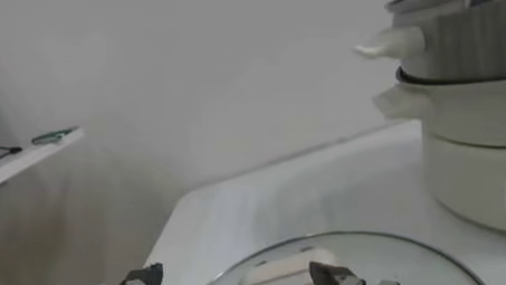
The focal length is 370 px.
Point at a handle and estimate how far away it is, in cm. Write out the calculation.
Pixel: (399, 41)
Edge pixels: (369, 43), (425, 43)
Size in pixels = 425 - 369 = 56 px
Actual size ≈ 4.8 cm
Depth = focal length · actual size / size in pixels = 370 · 4.8 / 56 = 31.7 cm
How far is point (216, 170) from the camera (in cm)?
77.6
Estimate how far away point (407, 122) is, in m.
0.666
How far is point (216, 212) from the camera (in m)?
0.625
